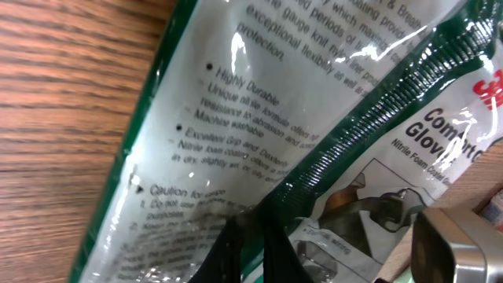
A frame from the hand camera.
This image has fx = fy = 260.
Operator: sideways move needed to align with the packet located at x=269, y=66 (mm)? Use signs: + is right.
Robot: +7
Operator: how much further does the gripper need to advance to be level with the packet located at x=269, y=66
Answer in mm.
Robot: 7
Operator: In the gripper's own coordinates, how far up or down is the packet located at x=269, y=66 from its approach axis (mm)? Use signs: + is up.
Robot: +59
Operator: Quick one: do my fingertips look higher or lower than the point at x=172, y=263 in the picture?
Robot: higher
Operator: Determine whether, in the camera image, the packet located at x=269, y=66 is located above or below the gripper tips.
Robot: above
